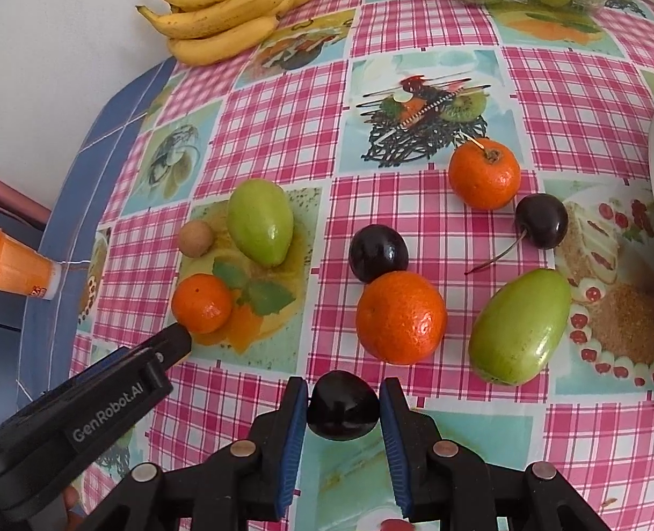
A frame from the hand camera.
<question>Tell me how far into the scene point (x=444, y=122) sits, measured from the camera. (Unit: cm)</question>
<answer>Approx. 18.8 centimetres</answer>
<question>Of the two, point (x=293, y=120) and point (x=414, y=83), which one is farther back?</question>
<answer>Point (x=293, y=120)</answer>
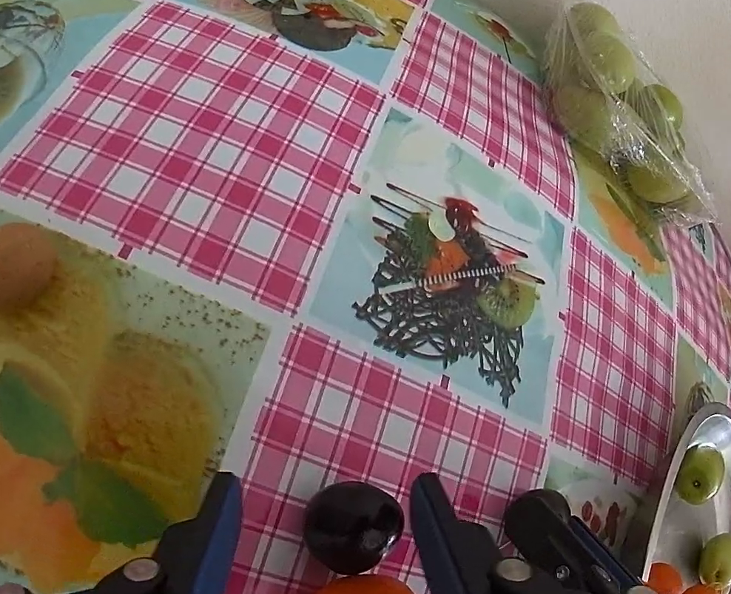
<question>Tell me how far into the scene point (x=496, y=3) sits, measured from the camera. (Unit: cm)</question>
<answer>Approx. 31.7 centimetres</answer>
<question>Of the two, point (x=42, y=541) and point (x=7, y=96), which one is farther back?</question>
<answer>Point (x=7, y=96)</answer>
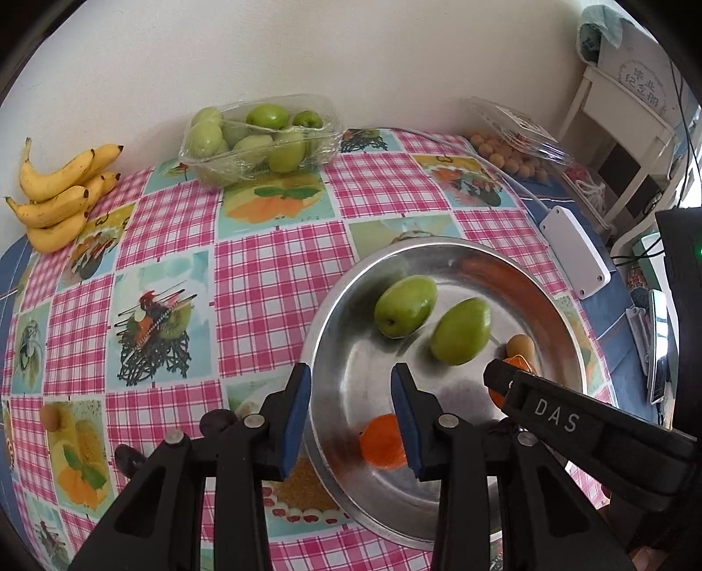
<question>Tell me how far into the scene point (x=502, y=138) sits, measured from the camera. (Unit: cm)</question>
<answer>Approx. 28.0 centimetres</answer>
<question>Of the two, point (x=174, y=172) and point (x=445, y=348), which one is farther back?</question>
<answer>Point (x=174, y=172)</answer>
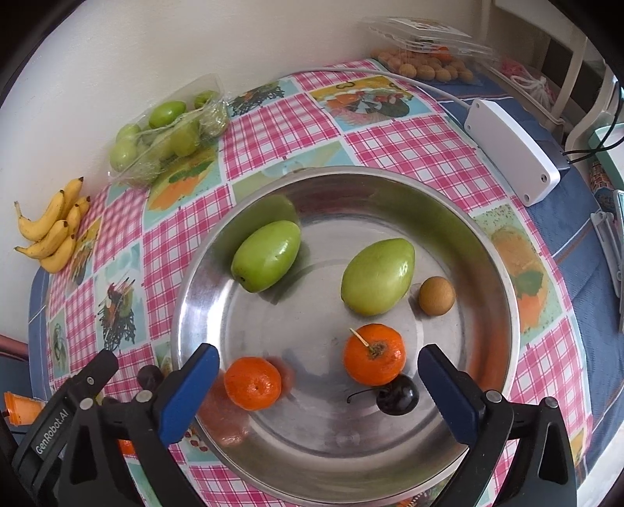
<question>Tell me how far into the scene point (x=268, y=460) sits, measured from the camera. (Unit: cm)</question>
<answer>Approx. 12.6 centimetres</answer>
<question>Of the two, point (x=441, y=333) and point (x=390, y=362), which one is farther back?</question>
<answer>Point (x=441, y=333)</answer>
